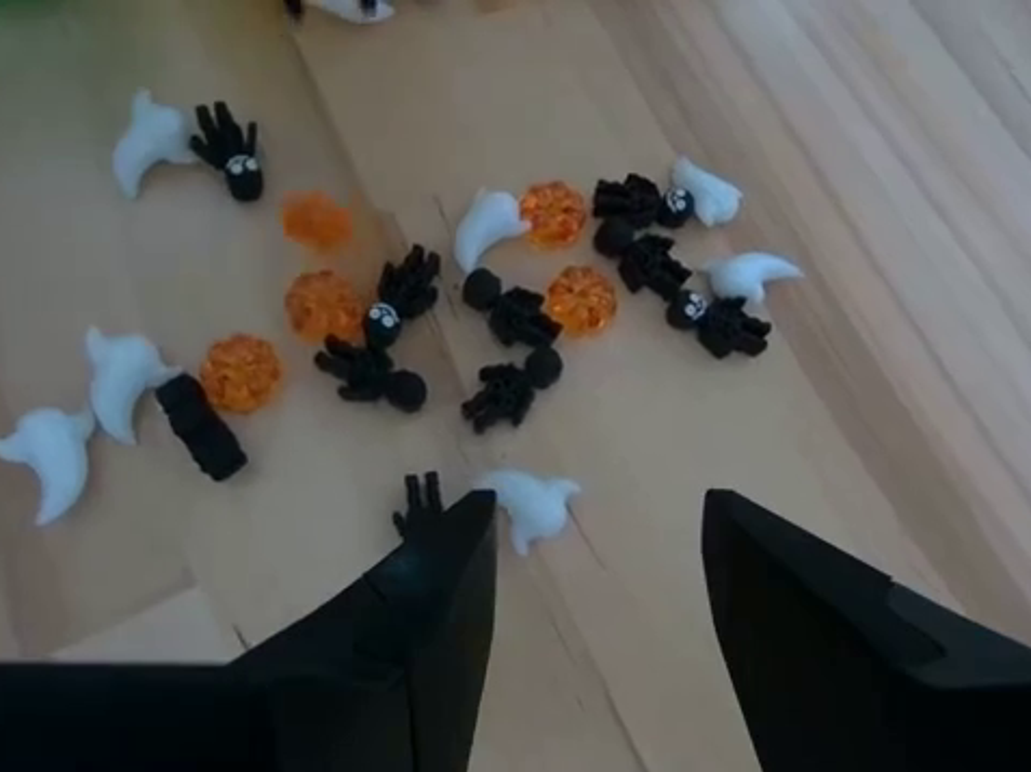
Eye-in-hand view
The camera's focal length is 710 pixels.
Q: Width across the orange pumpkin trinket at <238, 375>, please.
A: 2.2 centimeters
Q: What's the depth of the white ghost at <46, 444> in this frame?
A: 19.5 centimeters
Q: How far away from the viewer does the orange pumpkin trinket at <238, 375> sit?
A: 21.0 centimeters
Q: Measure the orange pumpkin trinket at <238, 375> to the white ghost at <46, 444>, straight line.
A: 5.4 centimeters
